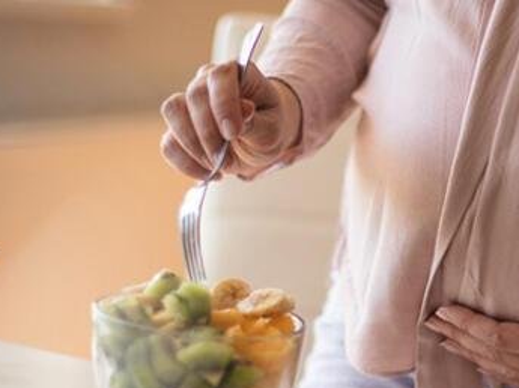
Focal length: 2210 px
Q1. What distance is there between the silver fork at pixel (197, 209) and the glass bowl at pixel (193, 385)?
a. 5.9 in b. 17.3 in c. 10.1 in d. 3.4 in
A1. c.

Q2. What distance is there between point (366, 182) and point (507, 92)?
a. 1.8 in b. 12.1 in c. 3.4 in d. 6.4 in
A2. d.

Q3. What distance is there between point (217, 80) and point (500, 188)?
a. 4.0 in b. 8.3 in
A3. b.

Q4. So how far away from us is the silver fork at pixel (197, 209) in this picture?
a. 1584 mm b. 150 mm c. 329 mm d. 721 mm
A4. a.

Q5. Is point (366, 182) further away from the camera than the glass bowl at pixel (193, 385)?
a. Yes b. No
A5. a.

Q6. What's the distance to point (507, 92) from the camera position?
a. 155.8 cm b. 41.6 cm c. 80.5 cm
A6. a.

